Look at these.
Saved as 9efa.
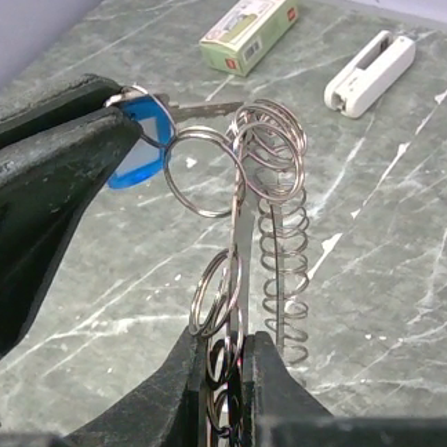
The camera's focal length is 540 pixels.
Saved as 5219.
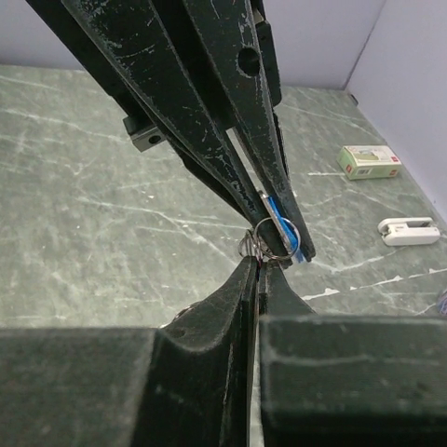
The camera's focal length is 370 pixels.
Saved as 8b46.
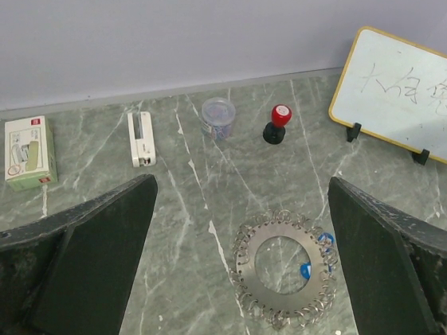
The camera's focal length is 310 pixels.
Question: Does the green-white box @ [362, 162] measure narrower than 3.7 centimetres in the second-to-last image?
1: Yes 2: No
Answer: 2: No

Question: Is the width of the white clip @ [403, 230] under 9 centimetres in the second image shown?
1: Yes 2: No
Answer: 1: Yes

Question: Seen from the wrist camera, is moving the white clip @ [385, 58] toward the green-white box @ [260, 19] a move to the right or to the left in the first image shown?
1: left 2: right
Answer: 1: left

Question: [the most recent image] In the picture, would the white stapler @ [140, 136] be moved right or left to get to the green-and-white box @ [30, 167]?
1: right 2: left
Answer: 2: left

